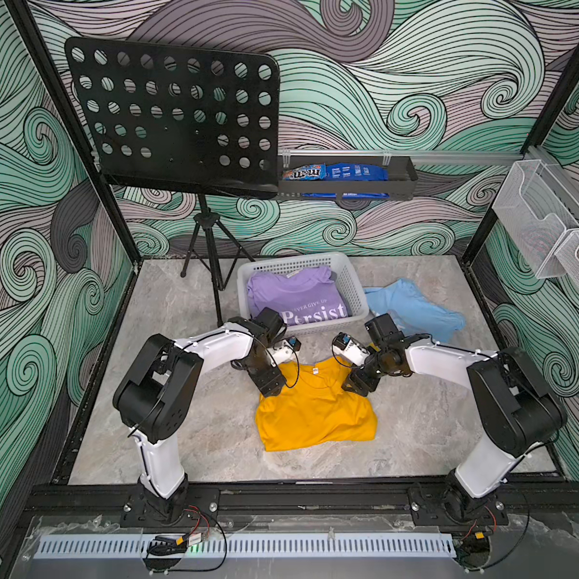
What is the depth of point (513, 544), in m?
0.703
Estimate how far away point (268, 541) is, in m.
0.713
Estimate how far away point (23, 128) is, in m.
0.753
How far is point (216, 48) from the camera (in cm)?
79.4
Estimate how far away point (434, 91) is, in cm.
87.1
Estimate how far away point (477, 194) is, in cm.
109.4
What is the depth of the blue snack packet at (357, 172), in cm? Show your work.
Edges: (326, 172), (388, 173)
Real span ≈ 16.9 cm
Span in pixels = √((388 − 326)² + (173 − 172)²) = 62 px
Focal length ≈ 350 px
Depth = focal length × real span / span in pixels = 350 × 16.9 / 62 = 95.4 cm
